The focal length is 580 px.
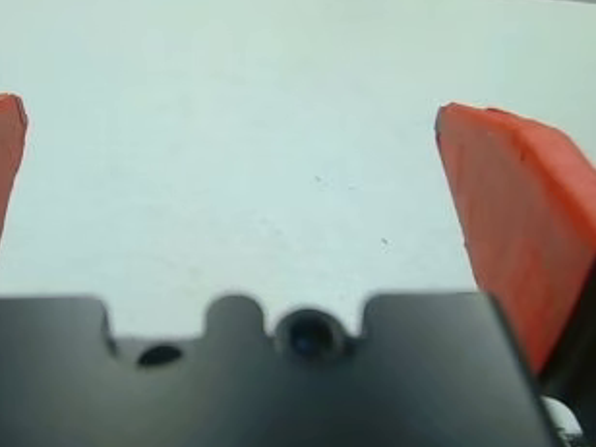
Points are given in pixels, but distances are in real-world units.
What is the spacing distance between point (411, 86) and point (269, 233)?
22.3 cm

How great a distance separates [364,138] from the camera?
0.325 metres

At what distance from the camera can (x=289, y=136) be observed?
0.308m

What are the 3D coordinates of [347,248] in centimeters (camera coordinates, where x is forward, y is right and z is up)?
(23.5, 1.9, -1.0)

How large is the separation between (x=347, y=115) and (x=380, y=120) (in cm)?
2.0

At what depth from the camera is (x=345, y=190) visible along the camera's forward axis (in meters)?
0.274

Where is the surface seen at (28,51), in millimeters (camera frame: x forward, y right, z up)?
(334, -165, 105)

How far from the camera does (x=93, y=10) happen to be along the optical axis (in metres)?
0.424

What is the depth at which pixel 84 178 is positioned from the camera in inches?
9.24

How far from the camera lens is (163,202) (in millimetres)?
233

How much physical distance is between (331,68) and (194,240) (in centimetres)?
23.4

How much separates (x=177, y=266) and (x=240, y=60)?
0.225 meters

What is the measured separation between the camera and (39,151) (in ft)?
0.802

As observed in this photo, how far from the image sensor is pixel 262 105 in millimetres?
336

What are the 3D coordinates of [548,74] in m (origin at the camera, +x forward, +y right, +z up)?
(0.486, 0.202, 0.121)

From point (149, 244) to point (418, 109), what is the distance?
0.227m

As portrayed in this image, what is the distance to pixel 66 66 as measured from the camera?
0.328 m
